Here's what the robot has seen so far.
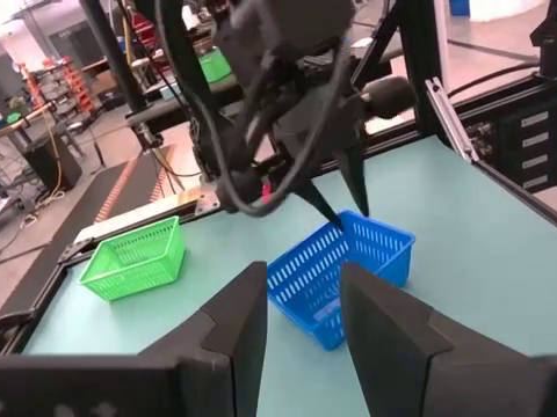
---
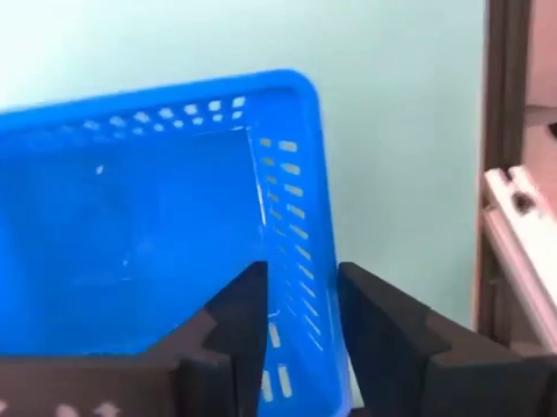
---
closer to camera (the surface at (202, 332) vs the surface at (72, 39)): the surface at (202, 332)
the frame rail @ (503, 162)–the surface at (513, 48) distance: 51 millimetres
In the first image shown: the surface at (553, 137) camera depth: 674 millimetres
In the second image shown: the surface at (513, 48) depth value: 168 millimetres
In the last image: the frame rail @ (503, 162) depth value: 180 millimetres
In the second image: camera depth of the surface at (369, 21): 158 millimetres
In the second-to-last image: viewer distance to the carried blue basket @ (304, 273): 430 millimetres
